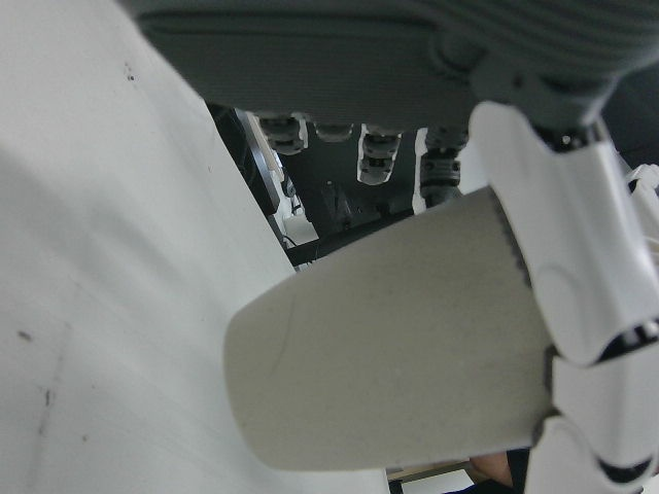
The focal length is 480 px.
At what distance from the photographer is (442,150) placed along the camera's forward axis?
0.19 metres

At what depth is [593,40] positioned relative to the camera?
0.200 feet

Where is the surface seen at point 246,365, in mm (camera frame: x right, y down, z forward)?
(-22, 32, 125)

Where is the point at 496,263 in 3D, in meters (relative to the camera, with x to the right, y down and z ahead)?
(0.035, 0.004, 0.101)

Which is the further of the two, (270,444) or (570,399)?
(270,444)

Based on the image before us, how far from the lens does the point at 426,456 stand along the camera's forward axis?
0.11m

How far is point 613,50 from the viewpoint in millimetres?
61

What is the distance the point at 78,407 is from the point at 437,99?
0.22 m

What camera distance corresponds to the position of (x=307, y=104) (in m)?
0.09

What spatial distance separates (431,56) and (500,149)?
0.064 feet

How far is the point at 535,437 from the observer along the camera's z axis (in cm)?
9.7

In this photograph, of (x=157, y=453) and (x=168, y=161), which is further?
(x=168, y=161)

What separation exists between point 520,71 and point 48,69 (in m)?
0.30

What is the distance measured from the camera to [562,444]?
0.09m

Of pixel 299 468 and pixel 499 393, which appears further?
pixel 299 468

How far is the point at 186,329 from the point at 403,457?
27.8cm

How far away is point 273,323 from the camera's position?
12.4 cm

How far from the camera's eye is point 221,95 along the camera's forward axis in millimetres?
93

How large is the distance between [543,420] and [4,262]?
0.22 metres

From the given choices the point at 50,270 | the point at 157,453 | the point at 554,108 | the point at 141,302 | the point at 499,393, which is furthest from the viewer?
the point at 141,302

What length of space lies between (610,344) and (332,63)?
6.6cm

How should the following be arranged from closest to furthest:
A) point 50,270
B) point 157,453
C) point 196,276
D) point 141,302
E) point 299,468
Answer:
point 299,468 < point 50,270 < point 157,453 < point 141,302 < point 196,276

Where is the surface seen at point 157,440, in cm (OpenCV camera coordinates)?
(-10.2, 11.5, 28.0)
